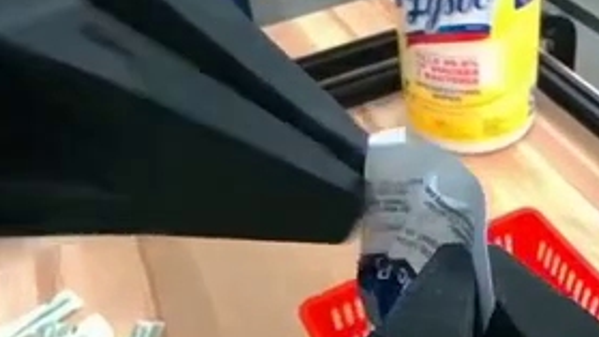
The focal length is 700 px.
**What's the straight distance from the packet near (374,189) over to pixel (1,110)?
(A) 4.9 inches
(B) 2.3 inches**
B

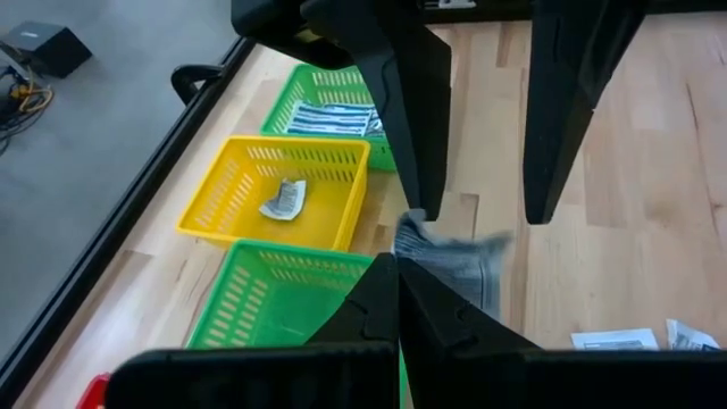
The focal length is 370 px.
**What's the straight distance from pixel (325,161) over to pixel (152,256)?
(A) 9.1 inches
(B) 15.4 inches
(C) 5.4 inches
(D) 25.9 inches**
A

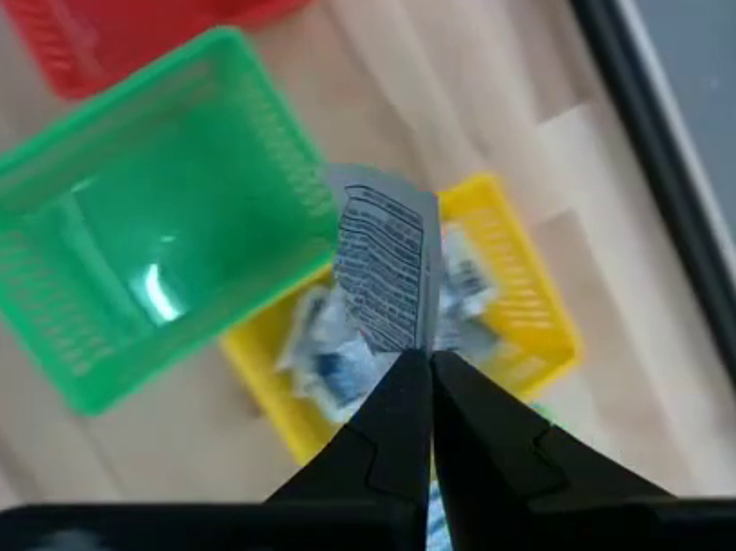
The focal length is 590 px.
**What's the straight distance from the empty green bin near (138,232) over to the yellow bin near (507,313)?
(A) 16.9 inches
(B) 8.2 inches**
B

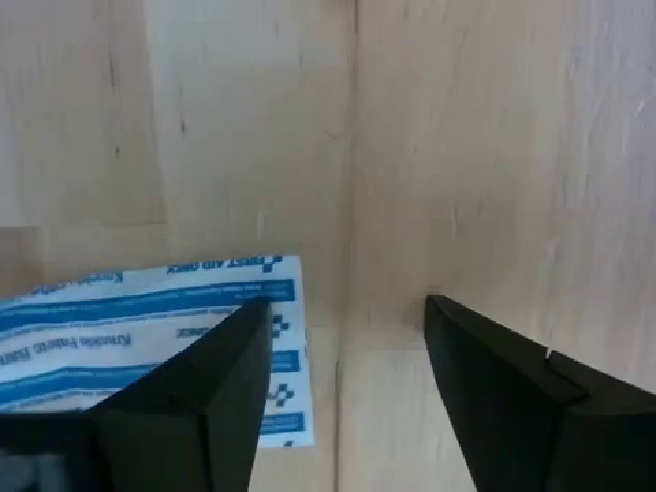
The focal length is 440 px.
**What's the straight distance from the blue-striped strip near (116,347) over to pixel (234,431)?
(A) 2.1 inches
(B) 1.2 inches
(C) 3.6 inches**
A

